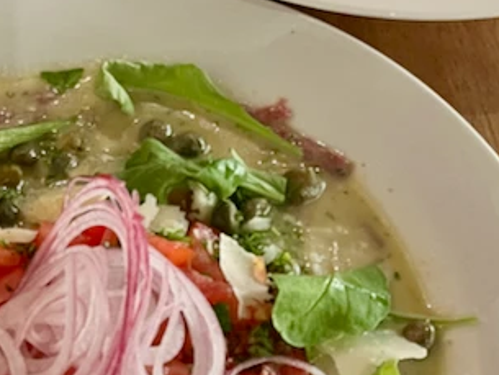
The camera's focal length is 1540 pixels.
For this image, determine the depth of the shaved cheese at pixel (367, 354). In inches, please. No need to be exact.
20 in

